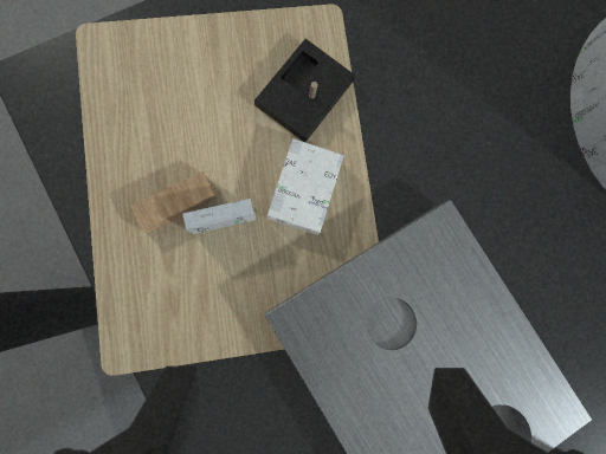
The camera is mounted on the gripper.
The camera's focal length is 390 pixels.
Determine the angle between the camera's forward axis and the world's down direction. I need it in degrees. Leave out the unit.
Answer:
8
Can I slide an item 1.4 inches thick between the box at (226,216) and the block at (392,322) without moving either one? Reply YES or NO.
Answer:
YES
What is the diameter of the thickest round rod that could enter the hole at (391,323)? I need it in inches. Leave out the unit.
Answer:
1.6
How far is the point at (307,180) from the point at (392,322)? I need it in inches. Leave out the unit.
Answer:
5.2
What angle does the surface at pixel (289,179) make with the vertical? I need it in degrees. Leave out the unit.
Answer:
90
